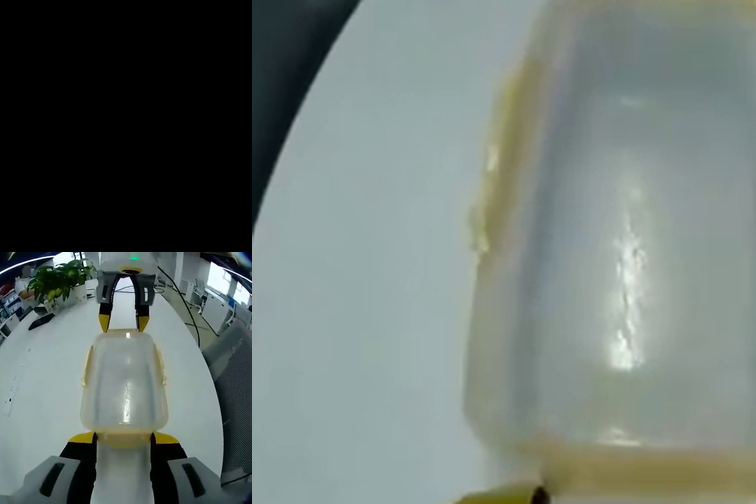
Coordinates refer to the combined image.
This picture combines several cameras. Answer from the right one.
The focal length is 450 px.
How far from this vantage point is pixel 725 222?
183mm

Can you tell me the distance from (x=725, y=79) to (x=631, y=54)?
0.053 meters

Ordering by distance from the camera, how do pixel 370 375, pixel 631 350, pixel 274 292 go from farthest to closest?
1. pixel 274 292
2. pixel 370 375
3. pixel 631 350

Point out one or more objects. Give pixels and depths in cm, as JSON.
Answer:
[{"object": "container", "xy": [651, 245], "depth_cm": 18.7}]

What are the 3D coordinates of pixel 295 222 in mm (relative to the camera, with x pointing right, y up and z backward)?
(-122, 19, -240)

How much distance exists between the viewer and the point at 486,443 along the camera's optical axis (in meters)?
0.177

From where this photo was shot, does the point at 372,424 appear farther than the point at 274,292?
No

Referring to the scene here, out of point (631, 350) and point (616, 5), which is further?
point (616, 5)

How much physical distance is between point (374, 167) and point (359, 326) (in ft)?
0.275

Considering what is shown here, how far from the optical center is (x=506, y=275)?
0.198 metres

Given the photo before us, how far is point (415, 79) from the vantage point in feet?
0.827

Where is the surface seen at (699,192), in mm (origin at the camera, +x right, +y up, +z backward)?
(88, 29, -190)

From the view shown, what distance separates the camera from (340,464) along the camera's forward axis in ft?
0.625

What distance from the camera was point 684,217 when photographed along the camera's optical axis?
18.8 centimetres

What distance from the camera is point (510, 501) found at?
90 mm

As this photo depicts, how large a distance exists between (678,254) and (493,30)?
0.175 metres

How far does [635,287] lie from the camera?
0.600ft

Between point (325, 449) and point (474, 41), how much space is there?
0.233 meters
